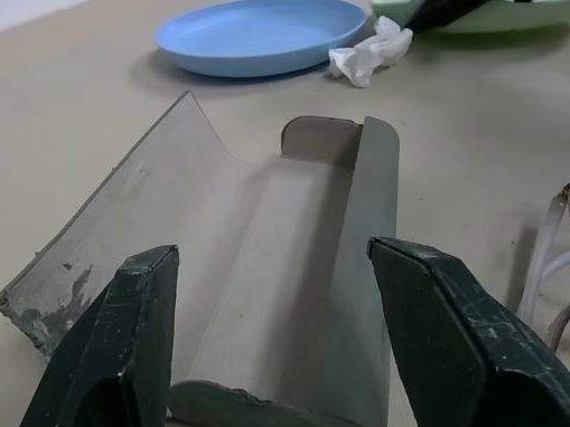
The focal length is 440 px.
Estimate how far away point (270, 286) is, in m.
0.175
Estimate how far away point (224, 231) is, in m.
0.204
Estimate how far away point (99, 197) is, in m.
0.165
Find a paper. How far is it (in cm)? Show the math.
Pixel: (382, 49)
Edges: (335, 76), (408, 29)
Size in the image = sqrt((408 - 335)**2 + (76 - 29)**2) = 87 px
Physical size ~ 6.5 cm
Distance from the camera = focal length * physical size / size in the image = 440 * 6.5 / 87 = 32.9 cm
